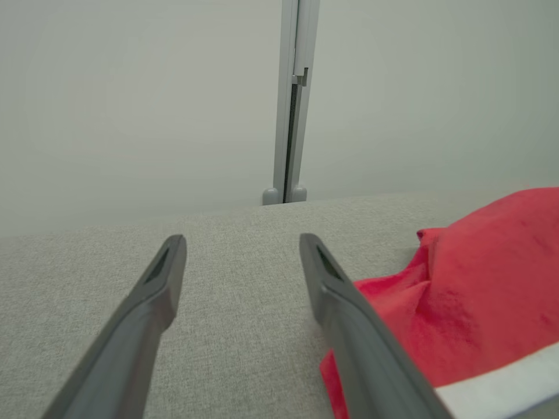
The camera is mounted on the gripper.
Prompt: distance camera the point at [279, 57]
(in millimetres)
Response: Somewhere near 585 millimetres.

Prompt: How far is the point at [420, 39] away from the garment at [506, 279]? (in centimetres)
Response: I get 63.3 centimetres.

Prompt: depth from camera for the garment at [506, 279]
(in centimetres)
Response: Somewhere near 19.1 centimetres.

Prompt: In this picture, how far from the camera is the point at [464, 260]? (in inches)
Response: Roughly 7.6 inches from the viewpoint.

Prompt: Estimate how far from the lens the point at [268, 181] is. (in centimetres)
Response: The camera is 71.2 centimetres from the point at [268, 181].

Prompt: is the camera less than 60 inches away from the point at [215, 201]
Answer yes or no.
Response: yes

